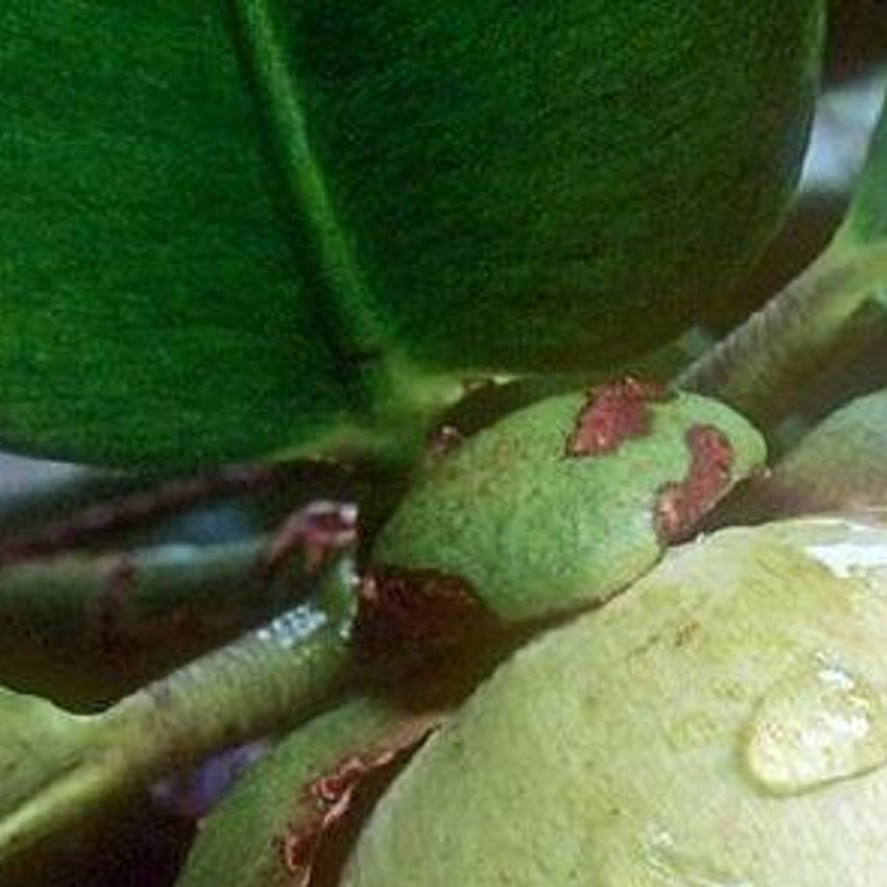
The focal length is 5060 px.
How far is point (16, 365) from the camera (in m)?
0.25
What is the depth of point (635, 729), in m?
0.24
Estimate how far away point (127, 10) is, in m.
0.24
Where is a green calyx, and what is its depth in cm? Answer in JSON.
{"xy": [563, 500], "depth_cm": 24.7}
